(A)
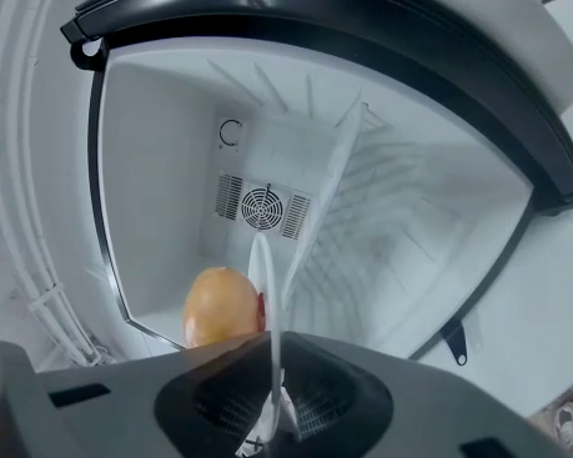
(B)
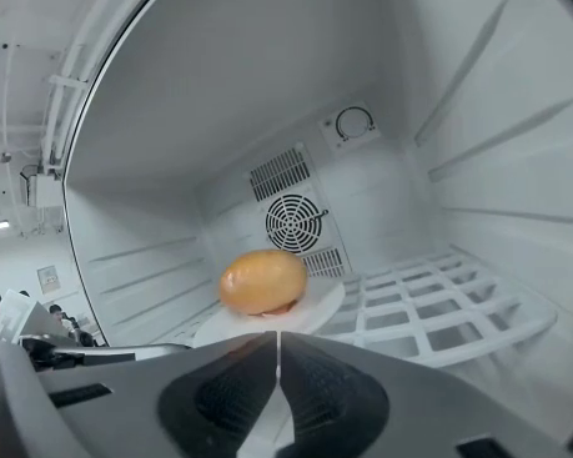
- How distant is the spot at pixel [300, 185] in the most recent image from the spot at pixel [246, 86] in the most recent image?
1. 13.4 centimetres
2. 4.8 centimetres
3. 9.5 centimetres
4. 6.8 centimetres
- 1
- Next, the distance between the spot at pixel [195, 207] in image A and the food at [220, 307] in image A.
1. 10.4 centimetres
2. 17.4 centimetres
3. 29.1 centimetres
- 3
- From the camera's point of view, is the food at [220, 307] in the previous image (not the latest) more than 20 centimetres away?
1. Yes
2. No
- 2
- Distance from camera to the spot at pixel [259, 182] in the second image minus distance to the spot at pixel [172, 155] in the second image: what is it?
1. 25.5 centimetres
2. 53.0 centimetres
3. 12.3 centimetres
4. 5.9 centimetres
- 4
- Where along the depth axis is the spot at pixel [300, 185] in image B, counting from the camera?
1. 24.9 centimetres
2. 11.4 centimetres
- 1
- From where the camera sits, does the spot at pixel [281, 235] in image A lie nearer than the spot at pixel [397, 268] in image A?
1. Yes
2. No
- 2
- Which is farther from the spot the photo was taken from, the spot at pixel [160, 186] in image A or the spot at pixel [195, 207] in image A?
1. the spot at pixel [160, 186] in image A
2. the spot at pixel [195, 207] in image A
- 2
